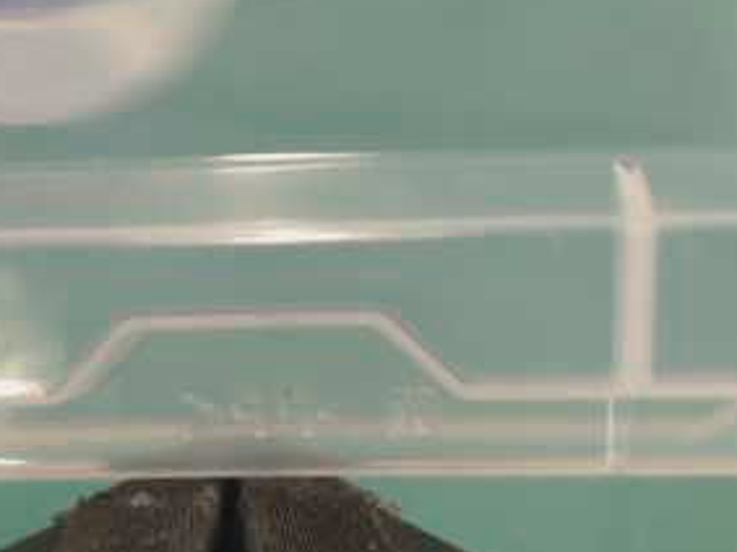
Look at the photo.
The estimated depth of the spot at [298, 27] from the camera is 36.2 cm.
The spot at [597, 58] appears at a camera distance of 37.3 cm.
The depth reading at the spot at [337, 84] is 36.9 cm.
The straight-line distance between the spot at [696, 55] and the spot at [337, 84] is 7.9 cm.
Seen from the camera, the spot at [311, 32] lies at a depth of 36.3 cm.
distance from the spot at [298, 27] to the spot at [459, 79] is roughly 3.8 cm
